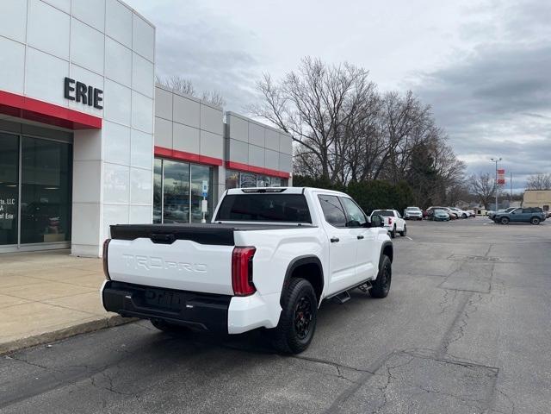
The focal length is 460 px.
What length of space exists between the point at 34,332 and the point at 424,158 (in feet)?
218

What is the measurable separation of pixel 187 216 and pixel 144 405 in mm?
15686

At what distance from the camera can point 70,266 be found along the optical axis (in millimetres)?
11008

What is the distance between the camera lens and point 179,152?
1772 centimetres

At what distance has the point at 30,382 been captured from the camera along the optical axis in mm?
4344

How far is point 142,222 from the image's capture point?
565 inches

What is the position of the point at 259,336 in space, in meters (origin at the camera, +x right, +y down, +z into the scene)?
(-0.20, 1.64, 5.82)

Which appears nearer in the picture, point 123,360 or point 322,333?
point 123,360

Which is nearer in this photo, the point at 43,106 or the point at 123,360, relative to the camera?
the point at 123,360

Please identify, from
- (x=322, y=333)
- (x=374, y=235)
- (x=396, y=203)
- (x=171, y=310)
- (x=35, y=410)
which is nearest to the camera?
(x=35, y=410)

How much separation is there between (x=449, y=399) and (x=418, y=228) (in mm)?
35930

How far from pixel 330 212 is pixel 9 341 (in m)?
4.26

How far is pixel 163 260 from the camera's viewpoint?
15.3 ft

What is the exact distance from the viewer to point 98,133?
1284cm

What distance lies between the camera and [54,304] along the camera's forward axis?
23.1ft

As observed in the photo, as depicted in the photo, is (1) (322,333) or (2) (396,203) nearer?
(1) (322,333)

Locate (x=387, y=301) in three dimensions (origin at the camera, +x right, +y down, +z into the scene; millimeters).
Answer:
(2007, 1684, 8211)

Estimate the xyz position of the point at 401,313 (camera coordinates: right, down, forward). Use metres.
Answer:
(1.99, 1.68, 7.27)

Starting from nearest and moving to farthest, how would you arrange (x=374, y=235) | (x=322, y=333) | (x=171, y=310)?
(x=171, y=310)
(x=322, y=333)
(x=374, y=235)

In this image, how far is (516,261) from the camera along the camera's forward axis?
48.7 feet

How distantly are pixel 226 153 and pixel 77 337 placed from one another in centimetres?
1568

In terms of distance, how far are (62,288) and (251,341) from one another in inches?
176

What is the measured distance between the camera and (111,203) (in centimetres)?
1320
